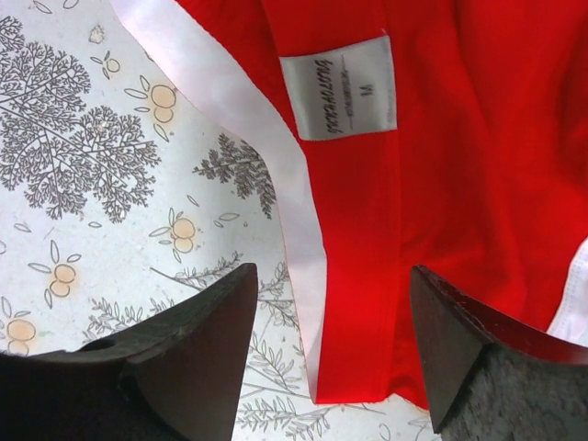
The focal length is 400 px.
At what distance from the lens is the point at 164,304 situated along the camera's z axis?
20.0cm

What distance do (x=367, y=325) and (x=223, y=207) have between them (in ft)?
0.279

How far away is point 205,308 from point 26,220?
141mm

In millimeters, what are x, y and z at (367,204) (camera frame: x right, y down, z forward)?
(27, -6, 144)

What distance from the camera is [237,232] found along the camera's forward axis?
0.192 metres

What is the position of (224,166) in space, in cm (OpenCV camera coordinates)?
(-3.1, -2.5, 18.8)

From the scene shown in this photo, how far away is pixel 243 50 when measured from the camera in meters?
0.131

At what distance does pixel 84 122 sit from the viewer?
0.188m

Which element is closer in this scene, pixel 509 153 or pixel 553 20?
pixel 553 20

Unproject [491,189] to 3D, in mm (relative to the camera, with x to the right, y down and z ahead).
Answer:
(69, -11, 133)

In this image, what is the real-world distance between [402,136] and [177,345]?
0.319 ft

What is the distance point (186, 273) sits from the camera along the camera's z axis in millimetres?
197

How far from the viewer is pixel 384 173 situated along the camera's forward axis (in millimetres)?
137

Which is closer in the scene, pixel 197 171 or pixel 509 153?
pixel 509 153

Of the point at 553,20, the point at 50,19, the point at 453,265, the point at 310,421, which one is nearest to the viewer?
the point at 553,20

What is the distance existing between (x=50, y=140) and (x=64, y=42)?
0.043 m

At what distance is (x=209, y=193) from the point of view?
0.623 ft

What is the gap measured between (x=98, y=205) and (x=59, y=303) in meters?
0.053

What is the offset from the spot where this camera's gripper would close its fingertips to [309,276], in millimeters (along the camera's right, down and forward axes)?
(-7, 8, 44)

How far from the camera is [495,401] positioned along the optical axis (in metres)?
0.065

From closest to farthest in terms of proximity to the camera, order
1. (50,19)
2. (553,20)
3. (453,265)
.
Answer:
(553,20)
(453,265)
(50,19)

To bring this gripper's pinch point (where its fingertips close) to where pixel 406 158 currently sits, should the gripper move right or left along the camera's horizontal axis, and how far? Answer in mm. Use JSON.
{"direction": "right", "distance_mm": 25}

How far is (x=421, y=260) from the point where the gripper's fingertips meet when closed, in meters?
0.037

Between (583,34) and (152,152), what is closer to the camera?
(583,34)

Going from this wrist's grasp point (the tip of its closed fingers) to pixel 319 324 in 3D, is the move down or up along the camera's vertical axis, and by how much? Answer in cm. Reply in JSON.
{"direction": "down", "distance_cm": 3.3}

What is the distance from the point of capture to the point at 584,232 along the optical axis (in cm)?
17.7

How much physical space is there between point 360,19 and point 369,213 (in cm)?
6.4
